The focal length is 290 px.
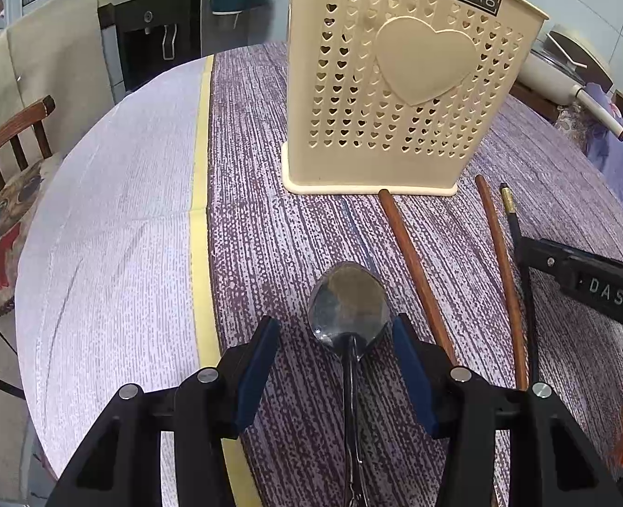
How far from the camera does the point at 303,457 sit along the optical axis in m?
0.096

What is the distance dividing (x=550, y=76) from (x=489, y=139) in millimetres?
535

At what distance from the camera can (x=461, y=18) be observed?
8.5cm

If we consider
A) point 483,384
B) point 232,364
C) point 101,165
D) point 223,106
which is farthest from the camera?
point 223,106

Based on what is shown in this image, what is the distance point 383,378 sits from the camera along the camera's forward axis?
118 millimetres

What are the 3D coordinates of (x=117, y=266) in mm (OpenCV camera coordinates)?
(-115, 8, 139)

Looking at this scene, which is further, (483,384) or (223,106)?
(223,106)

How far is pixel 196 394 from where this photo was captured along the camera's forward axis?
0.068m

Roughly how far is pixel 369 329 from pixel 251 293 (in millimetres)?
60

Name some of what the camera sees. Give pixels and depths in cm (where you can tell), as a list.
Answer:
- wooden chair (10, 135)
- metal spoon (348, 302): 12.5 cm
- gold band (509, 201)
- cream perforated utensil holder (399, 74): 11.5 cm

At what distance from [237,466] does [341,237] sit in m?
0.130

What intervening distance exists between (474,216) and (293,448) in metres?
0.189

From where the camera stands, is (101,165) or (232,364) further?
(101,165)

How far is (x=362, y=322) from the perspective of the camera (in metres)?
0.120

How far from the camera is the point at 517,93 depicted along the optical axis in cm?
51.0

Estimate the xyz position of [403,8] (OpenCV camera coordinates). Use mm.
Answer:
(37, -108, 85)

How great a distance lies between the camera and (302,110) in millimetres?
134

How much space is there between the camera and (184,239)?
15.4 cm
